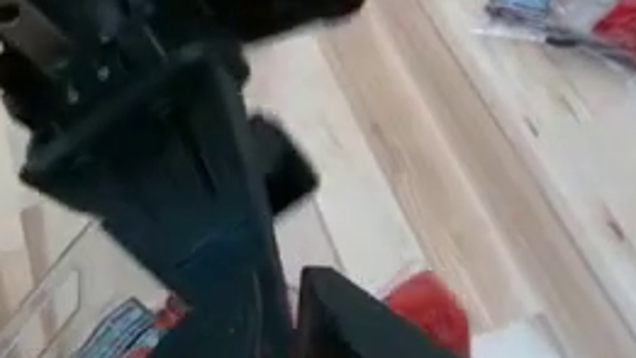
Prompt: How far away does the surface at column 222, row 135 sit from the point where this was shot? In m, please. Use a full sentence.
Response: Seen from the camera, the surface at column 222, row 135 lies at a depth of 0.198m.

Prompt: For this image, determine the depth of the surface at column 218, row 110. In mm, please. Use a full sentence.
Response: The surface at column 218, row 110 is at a depth of 198mm.

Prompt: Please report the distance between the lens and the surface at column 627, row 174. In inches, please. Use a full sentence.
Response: The camera sees the surface at column 627, row 174 at a depth of 18.7in.

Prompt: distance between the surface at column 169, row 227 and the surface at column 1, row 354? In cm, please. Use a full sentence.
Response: The direct distance between the surface at column 169, row 227 and the surface at column 1, row 354 works out to 29.2cm.

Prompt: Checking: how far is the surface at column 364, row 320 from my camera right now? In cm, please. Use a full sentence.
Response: The surface at column 364, row 320 is at a depth of 8.8cm.

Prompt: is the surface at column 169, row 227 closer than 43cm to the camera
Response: yep

